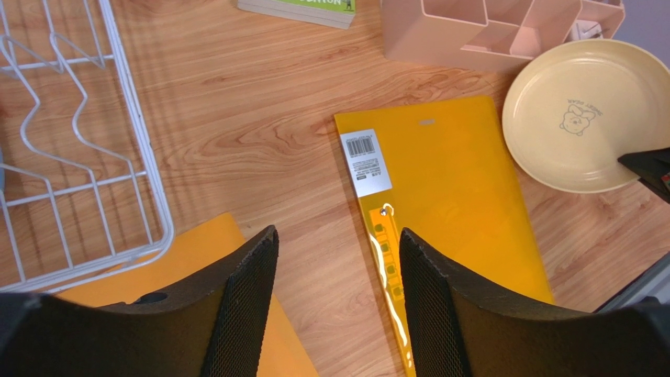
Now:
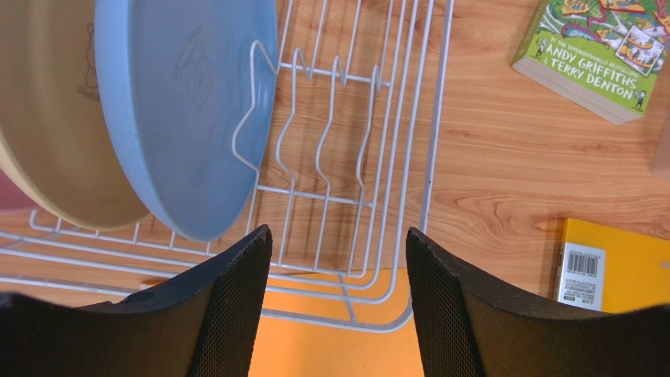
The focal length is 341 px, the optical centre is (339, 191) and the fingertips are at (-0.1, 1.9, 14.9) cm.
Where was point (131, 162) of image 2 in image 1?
out of view
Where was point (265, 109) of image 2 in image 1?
out of view
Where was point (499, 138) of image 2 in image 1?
[254, 72]
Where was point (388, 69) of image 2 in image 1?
[106, 45]
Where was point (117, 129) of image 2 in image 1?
out of view
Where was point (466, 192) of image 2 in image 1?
[244, 129]
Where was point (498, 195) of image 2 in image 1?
[274, 120]
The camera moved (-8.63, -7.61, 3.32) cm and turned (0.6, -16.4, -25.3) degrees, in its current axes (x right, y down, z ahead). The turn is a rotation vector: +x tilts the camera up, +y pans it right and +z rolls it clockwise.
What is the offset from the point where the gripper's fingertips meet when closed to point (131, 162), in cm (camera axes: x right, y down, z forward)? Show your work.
Match in image 1: out of view, so can't triangulate
Depth by eye ≈ 13.3 cm
Right of the camera = (x - centre x) · depth / focal length = (131 - 339) · 13.3 / 341 = -8.1 cm
Down from the camera = (y - centre y) · depth / focal length = (162 - 191) · 13.3 / 341 = -1.1 cm
Offset = (right, down, depth) - fingertips = (-8.1, -1.1, 13.3) - (-0.1, 1.9, 14.9) = (-8.0, -3.0, -1.6) cm
Between the fingers? no
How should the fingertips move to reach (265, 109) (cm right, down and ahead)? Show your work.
Match in image 1: out of view, so can't triangulate
Depth by eye ≈ 29.9 cm
Right of the camera = (x - centre x) · depth / focal length = (265 - 339) · 29.9 / 341 = -6.5 cm
Down from the camera = (y - centre y) · depth / focal length = (109 - 191) · 29.9 / 341 = -7.2 cm
Offset = (right, down, depth) - fingertips = (-6.5, -7.2, 29.9) - (-0.1, 1.9, 14.9) = (-6.4, -9.1, 15.0) cm
Between the fingers? no
